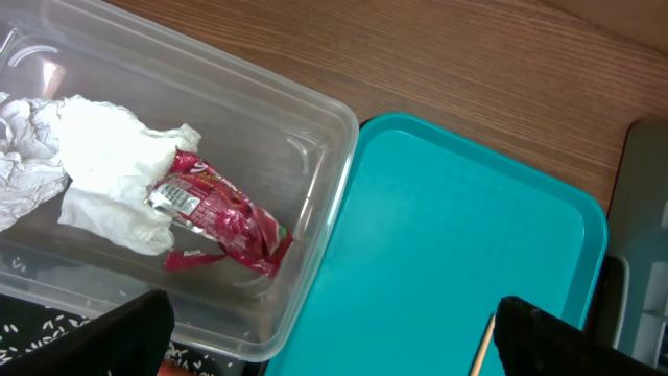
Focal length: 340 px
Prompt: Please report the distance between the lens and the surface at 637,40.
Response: 40.4 cm

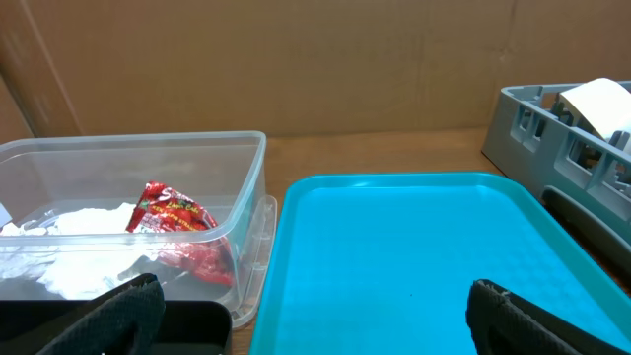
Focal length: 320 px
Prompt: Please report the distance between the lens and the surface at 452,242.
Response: 34.2 cm

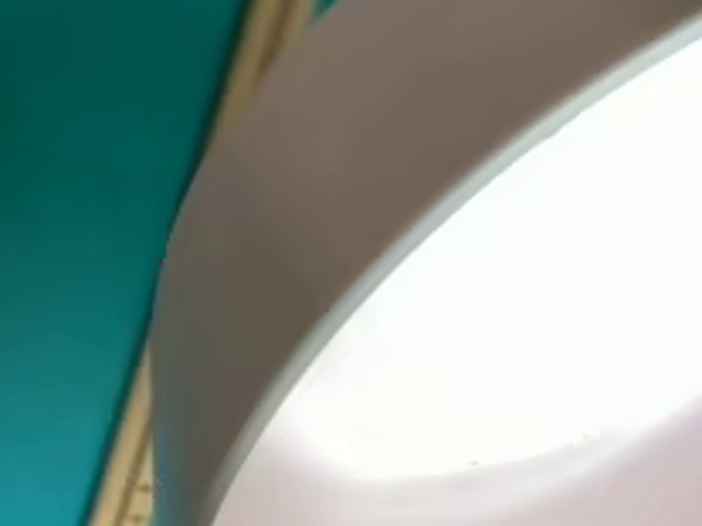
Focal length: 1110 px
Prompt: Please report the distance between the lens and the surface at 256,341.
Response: 8.0 cm

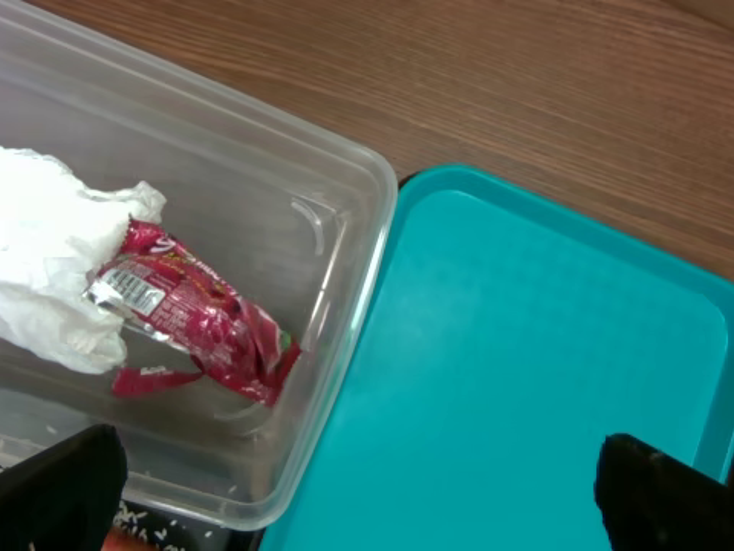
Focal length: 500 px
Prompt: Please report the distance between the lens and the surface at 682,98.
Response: 38.7 cm

